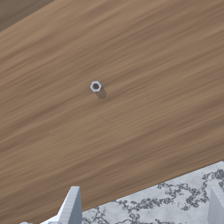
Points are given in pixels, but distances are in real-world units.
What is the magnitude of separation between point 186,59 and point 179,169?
0.390 ft

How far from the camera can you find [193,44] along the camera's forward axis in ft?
0.667

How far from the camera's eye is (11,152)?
256 mm

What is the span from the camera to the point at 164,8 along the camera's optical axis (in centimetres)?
19.7

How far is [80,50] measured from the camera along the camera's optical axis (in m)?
0.215

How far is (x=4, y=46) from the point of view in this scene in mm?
221

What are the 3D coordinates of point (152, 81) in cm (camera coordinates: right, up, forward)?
(4.0, 3.0, 21.7)

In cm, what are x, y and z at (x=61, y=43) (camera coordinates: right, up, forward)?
(-4.8, 6.5, 21.5)

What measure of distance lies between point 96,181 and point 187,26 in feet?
0.617

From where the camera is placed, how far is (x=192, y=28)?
0.654 feet

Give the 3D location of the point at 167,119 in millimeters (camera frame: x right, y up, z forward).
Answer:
(57, -8, 227)

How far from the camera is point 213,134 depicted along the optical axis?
0.746 ft

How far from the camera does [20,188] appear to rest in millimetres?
271

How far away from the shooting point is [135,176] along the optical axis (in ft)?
0.824
